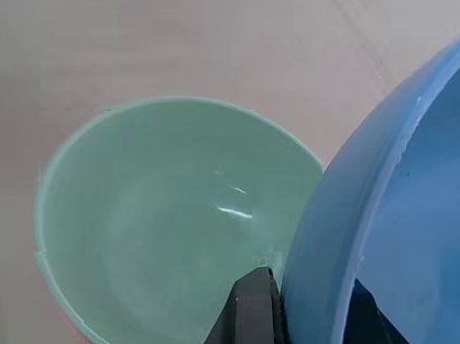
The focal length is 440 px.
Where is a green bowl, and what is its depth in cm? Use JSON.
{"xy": [175, 195], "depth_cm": 21.4}
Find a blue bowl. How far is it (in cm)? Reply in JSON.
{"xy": [458, 203], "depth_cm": 12.9}
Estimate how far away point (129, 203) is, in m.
0.202
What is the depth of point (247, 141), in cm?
20.8
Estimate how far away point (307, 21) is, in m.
0.387
